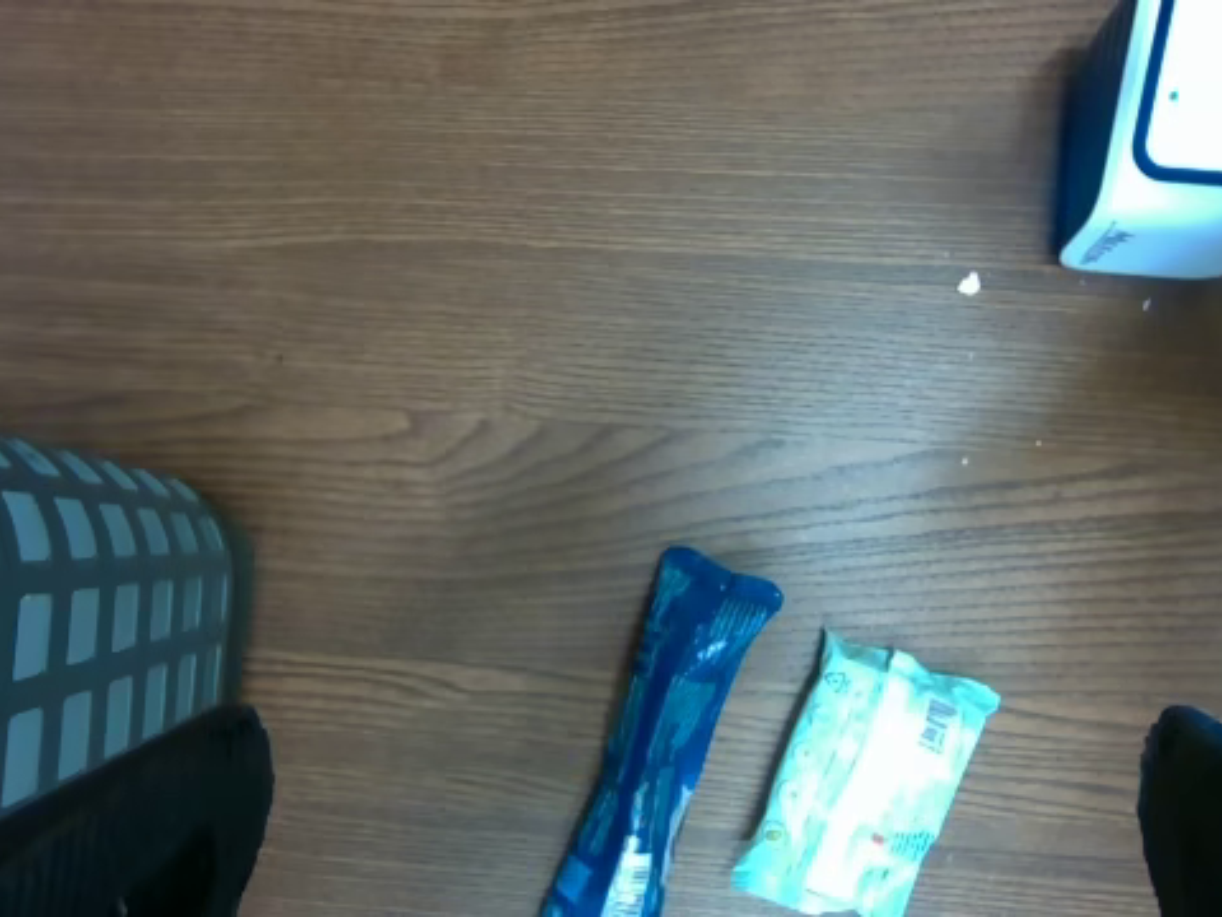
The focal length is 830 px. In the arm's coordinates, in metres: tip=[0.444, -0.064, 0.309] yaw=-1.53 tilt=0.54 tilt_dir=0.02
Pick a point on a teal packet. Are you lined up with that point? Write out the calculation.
Teal packet: pixel (889, 724)
Going straight down, the gripper lands at: (682, 587)
Offset right in the picture ≈ 0.094 m
Offset up in the picture ≈ -0.060 m
Picture right, in the arm's axes = (cos(yaw), sin(yaw)) = (cos(-1.53), sin(-1.53)) = (0.041, -0.999)
Picture up, in the arm's axes = (-sin(yaw), cos(yaw)) = (0.999, 0.041)
Move = offset right · picture right + offset up · picture up = 0.094 · (0.041, -0.999) + (-0.060) · (0.999, 0.041) = (-0.056, -0.096) m
New position = tip + move = (0.444, -0.064) + (-0.056, -0.096) = (0.388, -0.160) m
Distance to move = √((-0.056)² + (-0.096)²) = 0.111 m
Lined up (within 0.02 m)? 0.111 ≥ 0.02, so no
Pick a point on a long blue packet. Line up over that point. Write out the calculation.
Long blue packet: pixel (716, 607)
Going straight down, the gripper lands at: (682, 587)
Offset right in the picture ≈ 0.015 m
Offset up in the picture ≈ -0.008 m
Picture right, in the arm's axes = (cos(yaw), sin(yaw)) = (cos(-1.53), sin(-1.53)) = (0.041, -0.999)
Picture up, in the arm's axes = (-sin(yaw), cos(yaw)) = (0.999, 0.041)
Move = offset right · picture right + offset up · picture up = 0.015 · (0.041, -0.999) + (-0.008) · (0.999, 0.041) = (-0.007, -0.015) m
New position = tip + move = (0.444, -0.064) + (-0.007, -0.015) = (0.437, -0.079) m
Distance to move = √((-0.007)² + (-0.015)²) = 0.017 m
Lined up already (within 0.02 m)? 0.017 < 0.02, so yes
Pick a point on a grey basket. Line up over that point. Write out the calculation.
Grey basket: pixel (59, 561)
Going straight down, the gripper lands at: (682, 587)
Offset right in the picture ≈ -0.194 m
Offset up in the picture ≈ 0.015 m
Picture right, in the arm's axes = (cos(yaw), sin(yaw)) = (cos(-1.53), sin(-1.53)) = (0.041, -0.999)
Picture up, in the arm's axes = (-sin(yaw), cos(yaw)) = (0.999, 0.041)
Move = offset right · picture right + offset up · picture up = -0.194 · (0.041, -0.999) + 0.015 · (0.999, 0.041) = (0.007, 0.194) m
New position = tip + move = (0.444, -0.064) + (0.007, 0.194) = (0.451, 0.130) m
Distance to move = √(0.007² + 0.194²) = 0.194 m
Lined up already (within 0.02 m)? 0.194 ≥ 0.02, so no
